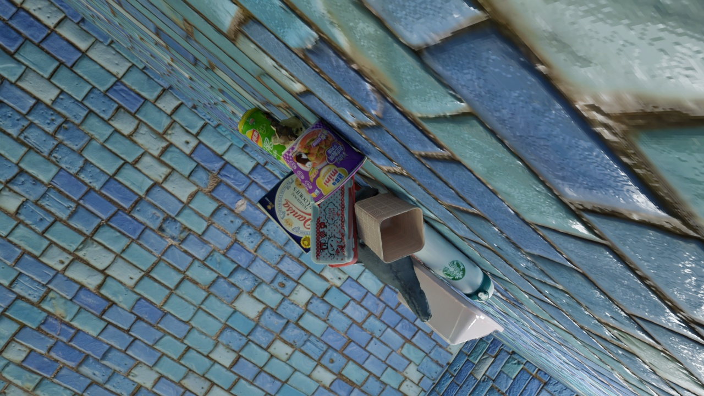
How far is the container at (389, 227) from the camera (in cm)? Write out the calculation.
Edges: (357, 226), (423, 226)
Physical size parallel to the image plane ≈ 12.3 cm
Apparent size = 423 − 357 = 66 px
Focal length ≈ 500 px
Distance from the camera = focal length × physical size ÷ apparent size = 500 × 12.3 ÷ 66 = 93.2 cm
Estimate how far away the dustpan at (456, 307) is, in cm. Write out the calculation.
Edges: (413, 259), (502, 331)
Physical size parallel to the image plane ≈ 24.8 cm
Apparent size = √((502 − 413)² + (331 − 259)²) = 114 px
Distance from the camera = focal length × physical size ÷ apparent size = 500 × 24.8 ÷ 114 = 108.8 cm
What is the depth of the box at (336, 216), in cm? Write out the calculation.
Edges: (350, 178), (353, 264)
Physical size parallel to the image plane ≈ 16.6 cm
Apparent size = √((353 − 350)² + (264 − 178)²) = 86 px
Distance from the camera = focal length × physical size ÷ apparent size = 500 × 16.6 ÷ 86 = 96.5 cm
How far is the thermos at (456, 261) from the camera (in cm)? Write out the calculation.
Edges: (424, 241), (491, 296)
Physical size parallel to the image plane ≈ 17.4 cm
Apparent size = √((491 − 424)² + (296 − 241)²) = 87 px
Distance from the camera = focal length × physical size ÷ apparent size = 500 × 17.4 ÷ 87 = 100.0 cm
